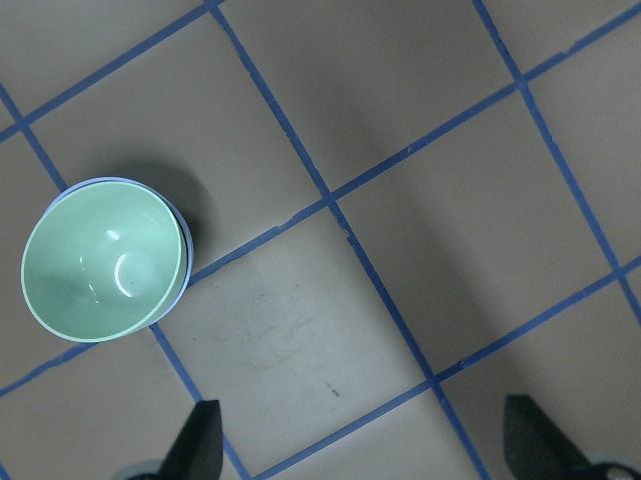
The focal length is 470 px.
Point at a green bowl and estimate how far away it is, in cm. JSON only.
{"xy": [100, 265], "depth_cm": 47.4}
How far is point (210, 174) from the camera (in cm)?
49.9
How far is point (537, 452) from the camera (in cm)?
11.8
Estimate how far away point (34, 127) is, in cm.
48.3
